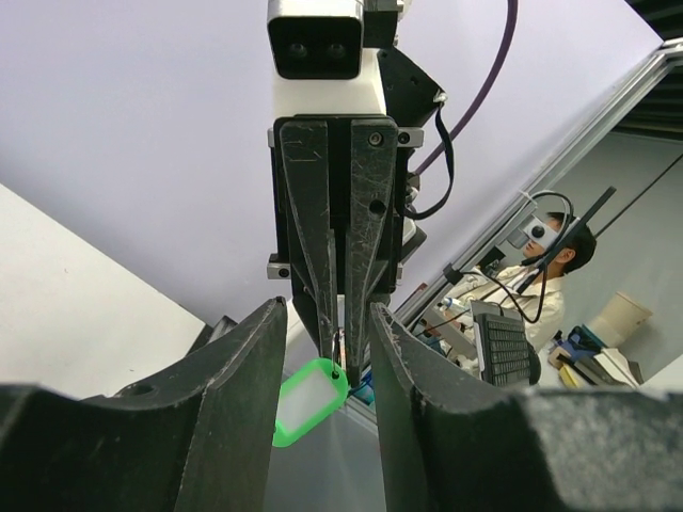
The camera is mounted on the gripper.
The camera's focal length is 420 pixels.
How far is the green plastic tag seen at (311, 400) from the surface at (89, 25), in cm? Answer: 82.4 cm
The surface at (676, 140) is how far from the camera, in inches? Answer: 142.3 in
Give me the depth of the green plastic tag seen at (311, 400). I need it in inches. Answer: 6.6 in
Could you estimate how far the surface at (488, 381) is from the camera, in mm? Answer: 682 mm
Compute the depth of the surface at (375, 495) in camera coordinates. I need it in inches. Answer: 31.7 in
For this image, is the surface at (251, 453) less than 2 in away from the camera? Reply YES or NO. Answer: NO
